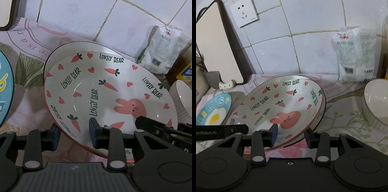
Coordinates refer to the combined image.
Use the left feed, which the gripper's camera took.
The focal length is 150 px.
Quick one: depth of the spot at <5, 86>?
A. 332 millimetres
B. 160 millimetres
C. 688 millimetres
B
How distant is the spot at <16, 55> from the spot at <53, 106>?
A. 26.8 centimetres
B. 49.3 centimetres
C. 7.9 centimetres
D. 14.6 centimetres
D
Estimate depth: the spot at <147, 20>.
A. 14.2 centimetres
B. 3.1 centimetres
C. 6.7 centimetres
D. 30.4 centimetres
D
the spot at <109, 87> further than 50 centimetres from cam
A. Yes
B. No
B
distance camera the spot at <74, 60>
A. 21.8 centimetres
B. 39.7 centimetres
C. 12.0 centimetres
A
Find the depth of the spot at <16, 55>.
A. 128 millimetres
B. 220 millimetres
B
